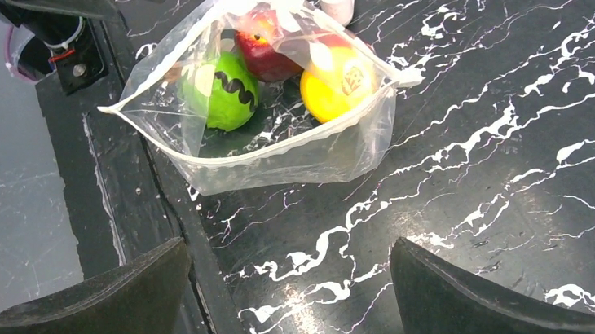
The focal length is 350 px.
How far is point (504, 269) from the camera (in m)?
0.30
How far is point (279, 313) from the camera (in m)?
0.34
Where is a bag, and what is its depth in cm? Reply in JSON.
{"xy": [286, 148], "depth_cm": 22.9}
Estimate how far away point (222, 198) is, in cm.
38.5
